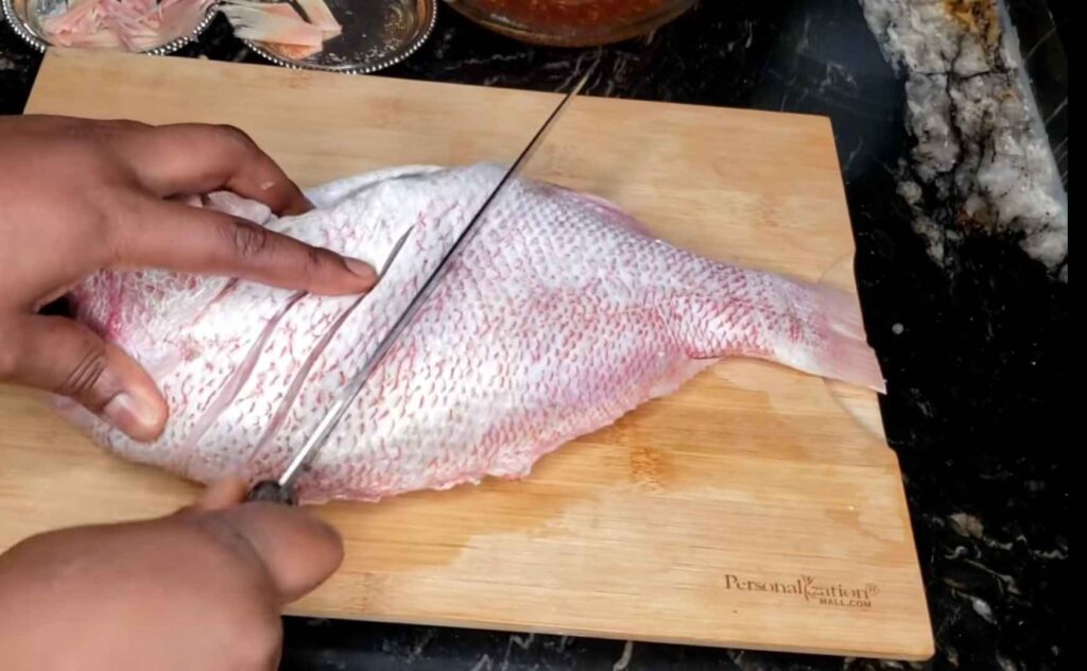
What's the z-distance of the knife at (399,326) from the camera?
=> 57.3 cm
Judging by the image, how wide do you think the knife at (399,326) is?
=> 2.1 cm
